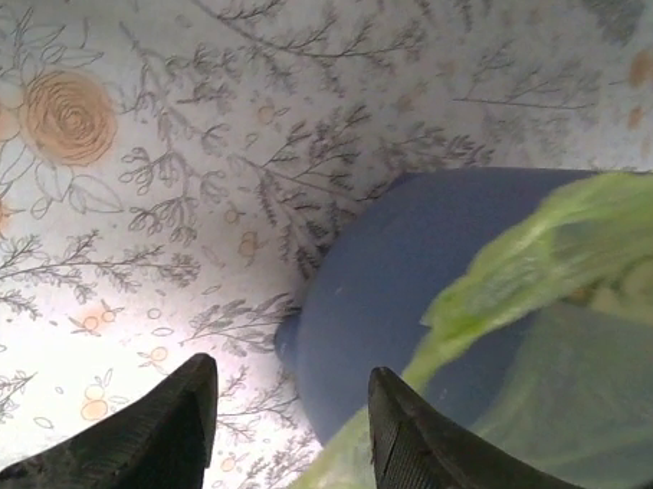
### Keeping the gripper fixed, does the bag at (632,390) need to slide rightward to come in line with it? Write 1 for yes and 0 for no.
0

### Is the bag at (632,390) a place that the floral cloth at (107,160) reaches by moving closer to the camera or farther from the camera?
closer

### quick one: in the image, would the bag at (632,390) go down or up to get to the floral cloth at (107,160)?
up

### For the floral cloth at (107,160) to end up at the bag at (632,390), does it shift right or left?
right

